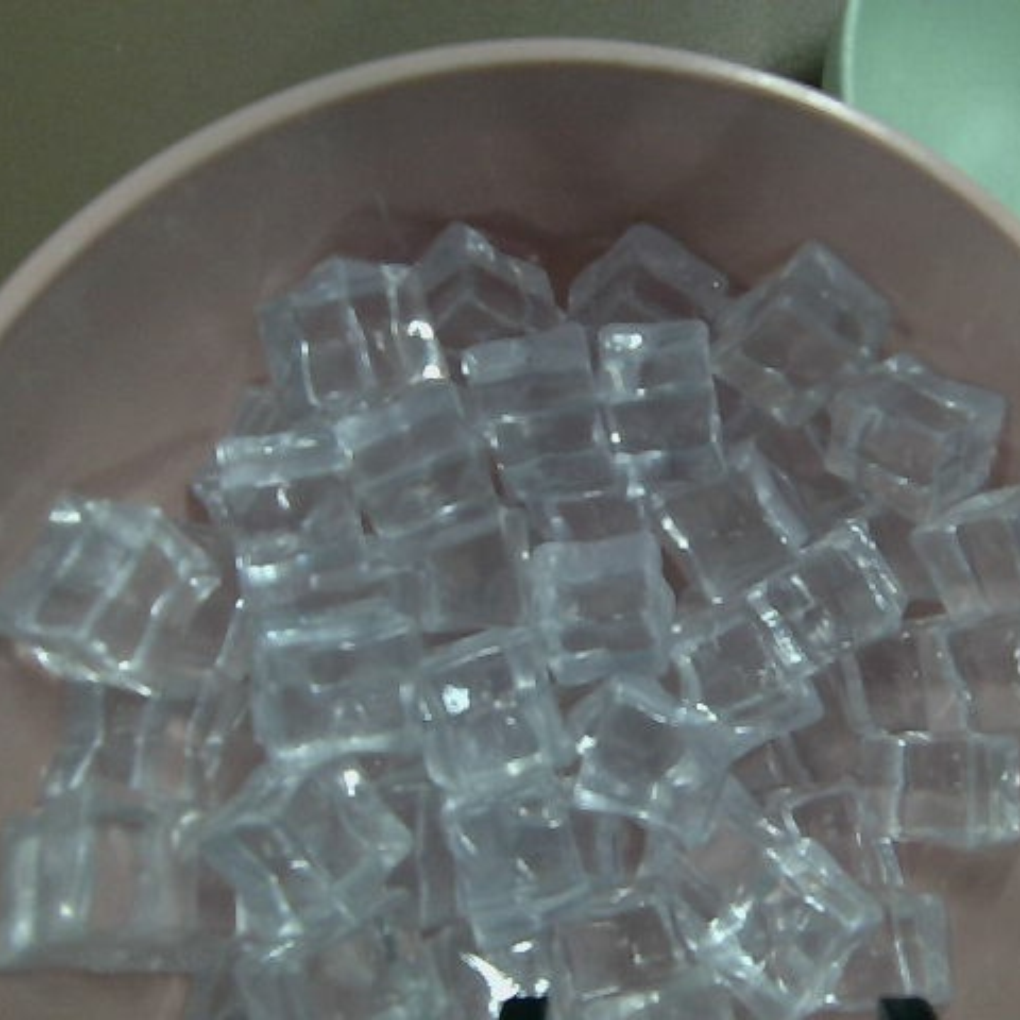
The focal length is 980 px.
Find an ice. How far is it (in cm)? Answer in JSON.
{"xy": [912, 430], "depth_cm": 18.0}
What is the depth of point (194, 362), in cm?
16.4
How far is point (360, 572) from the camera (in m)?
0.166
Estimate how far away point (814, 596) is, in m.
0.188
